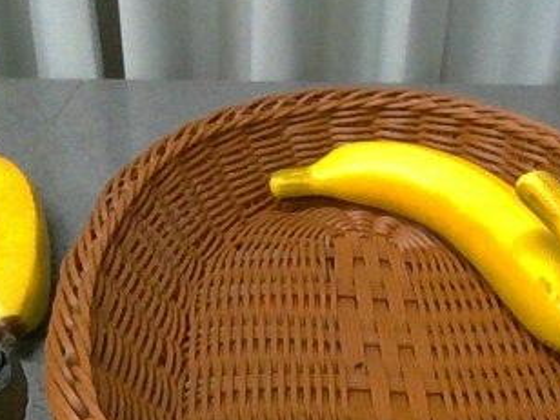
Nearer to camera: point 215,400, or point 497,279? Use a full sentence.
Answer: Depth-wise, of point 215,400 and point 497,279, the nearer is point 215,400.
Say the depth of point 197,0. Use a full sentence.
Answer: Measured from the camera, point 197,0 is 0.640 m away.
Is point 400,80 at a shallower depth than point 57,320?
Answer: no
Which is the far one, point 237,230 or point 479,364? Use a full sentence.
Answer: As for point 237,230 and point 479,364, the farther away is point 237,230.
What is the direct line distance between point 237,230 and point 215,400? Use a full sentence.
Answer: The 3D distance between point 237,230 and point 215,400 comes to 0.126 m.
